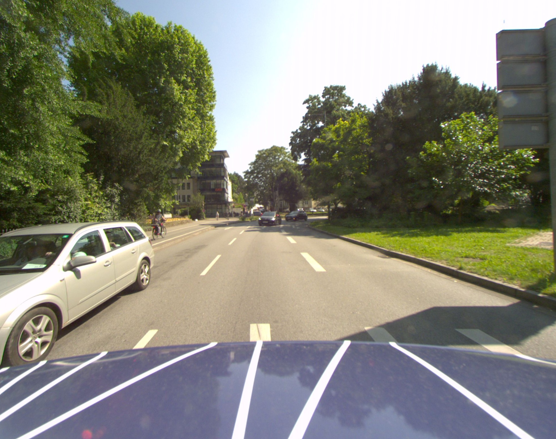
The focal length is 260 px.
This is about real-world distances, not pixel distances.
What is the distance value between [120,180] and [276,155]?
186ft

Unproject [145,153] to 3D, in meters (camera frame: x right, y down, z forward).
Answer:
(-9.20, -4.53, 17.17)

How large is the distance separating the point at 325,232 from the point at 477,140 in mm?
9542

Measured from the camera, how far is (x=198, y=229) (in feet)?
76.2

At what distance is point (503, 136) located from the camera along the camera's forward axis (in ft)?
17.5

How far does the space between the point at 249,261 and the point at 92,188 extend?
11.7m

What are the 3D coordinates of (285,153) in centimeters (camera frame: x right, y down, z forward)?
(190, -1842, 7239)

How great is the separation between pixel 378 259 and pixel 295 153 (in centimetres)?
2984

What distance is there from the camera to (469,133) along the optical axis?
48.4ft

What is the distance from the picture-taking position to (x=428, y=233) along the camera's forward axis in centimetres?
1297

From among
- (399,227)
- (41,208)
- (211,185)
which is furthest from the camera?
(211,185)

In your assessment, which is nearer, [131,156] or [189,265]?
[189,265]

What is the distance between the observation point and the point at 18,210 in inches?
396

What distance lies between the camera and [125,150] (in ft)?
64.5

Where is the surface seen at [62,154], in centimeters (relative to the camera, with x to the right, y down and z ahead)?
(-1056, -318, 1182)

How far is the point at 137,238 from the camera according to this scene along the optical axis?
544cm

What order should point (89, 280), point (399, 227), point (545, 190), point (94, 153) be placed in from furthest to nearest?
point (545, 190)
point (94, 153)
point (399, 227)
point (89, 280)

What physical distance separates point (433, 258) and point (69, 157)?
15650mm

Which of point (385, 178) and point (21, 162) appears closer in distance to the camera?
point (21, 162)

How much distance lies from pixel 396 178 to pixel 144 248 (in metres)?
22.6

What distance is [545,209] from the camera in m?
20.6

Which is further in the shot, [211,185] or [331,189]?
[211,185]

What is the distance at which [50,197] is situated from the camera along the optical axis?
11.6 m
